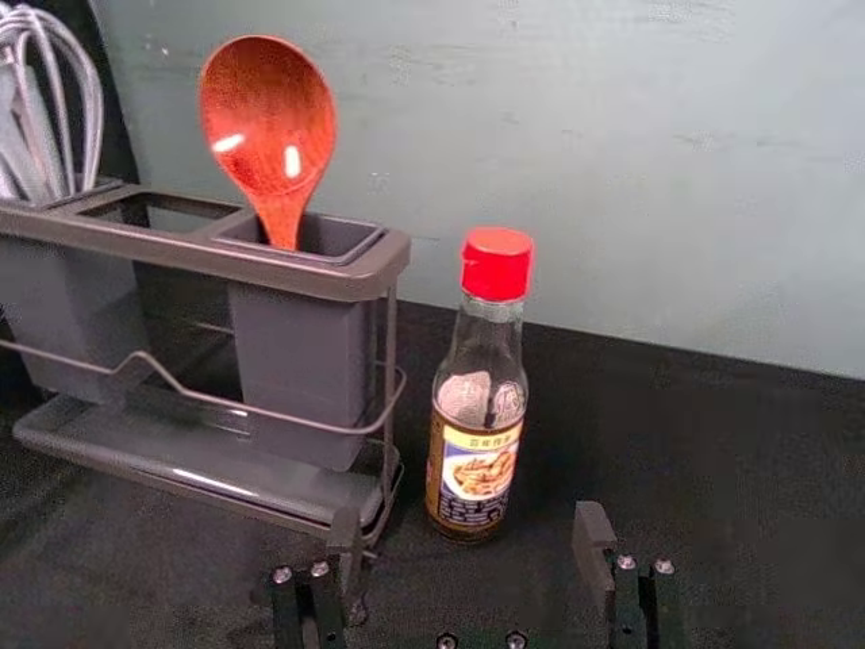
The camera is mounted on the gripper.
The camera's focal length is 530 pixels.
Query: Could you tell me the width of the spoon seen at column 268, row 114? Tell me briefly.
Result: Best guess: 6.0 centimeters.
